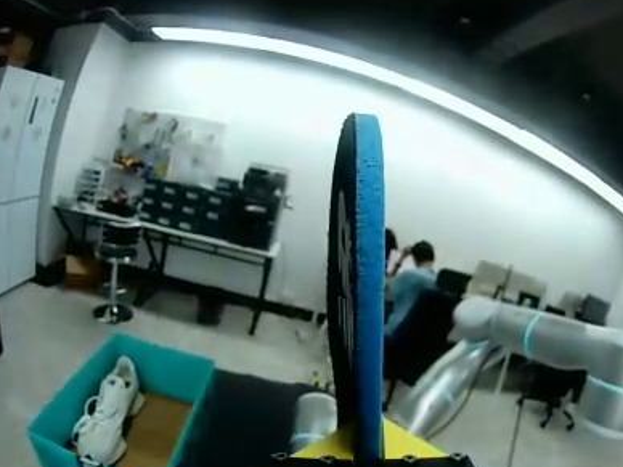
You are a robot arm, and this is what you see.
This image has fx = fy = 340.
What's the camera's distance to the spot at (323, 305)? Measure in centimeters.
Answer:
331.6
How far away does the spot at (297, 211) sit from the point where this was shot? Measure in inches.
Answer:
125.3
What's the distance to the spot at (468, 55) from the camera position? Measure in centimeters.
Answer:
259.2
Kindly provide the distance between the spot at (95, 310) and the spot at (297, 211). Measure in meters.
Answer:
2.040
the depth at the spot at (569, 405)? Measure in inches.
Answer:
91.6
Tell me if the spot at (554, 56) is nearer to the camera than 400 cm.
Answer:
yes
